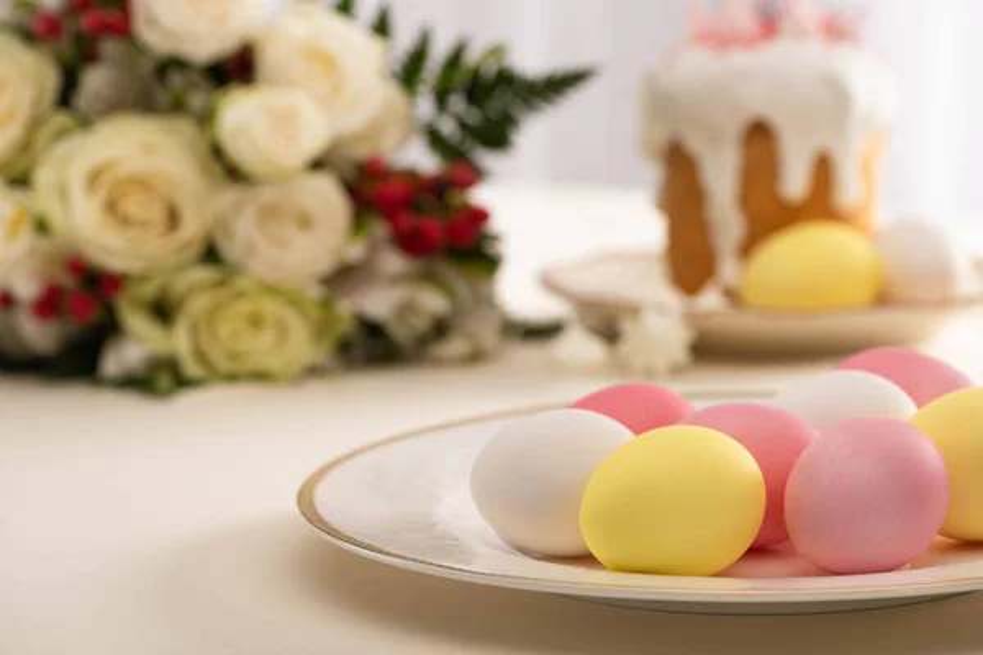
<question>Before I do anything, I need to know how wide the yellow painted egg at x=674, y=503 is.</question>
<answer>That'd be about 1.5 in.</answer>
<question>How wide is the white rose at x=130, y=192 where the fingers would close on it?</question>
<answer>Close to 2.9 in.</answer>
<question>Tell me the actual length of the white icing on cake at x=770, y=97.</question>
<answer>Best guess, 4.5 in.</answer>
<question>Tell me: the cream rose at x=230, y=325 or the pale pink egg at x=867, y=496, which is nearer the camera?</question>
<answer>Should be the pale pink egg.</answer>
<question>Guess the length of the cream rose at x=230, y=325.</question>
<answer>I'd guess 3.6 in.</answer>
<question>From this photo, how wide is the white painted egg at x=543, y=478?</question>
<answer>I'd put it at 1.7 in.</answer>
